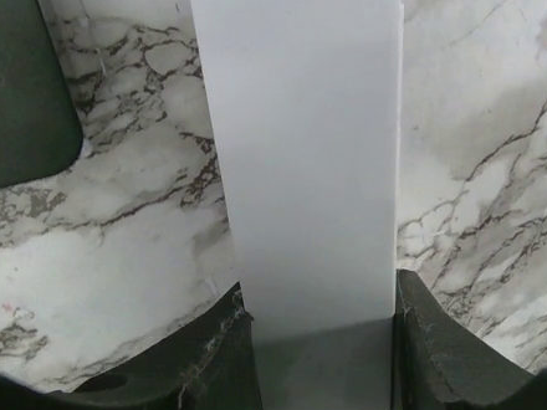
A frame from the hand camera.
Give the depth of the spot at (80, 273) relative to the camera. 6.5 inches
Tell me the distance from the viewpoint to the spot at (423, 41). 7.1 inches
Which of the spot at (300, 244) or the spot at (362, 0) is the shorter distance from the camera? the spot at (362, 0)
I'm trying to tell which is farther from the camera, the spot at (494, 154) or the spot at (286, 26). the spot at (494, 154)
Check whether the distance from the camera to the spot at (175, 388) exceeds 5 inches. no
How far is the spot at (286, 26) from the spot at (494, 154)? 5.4 inches
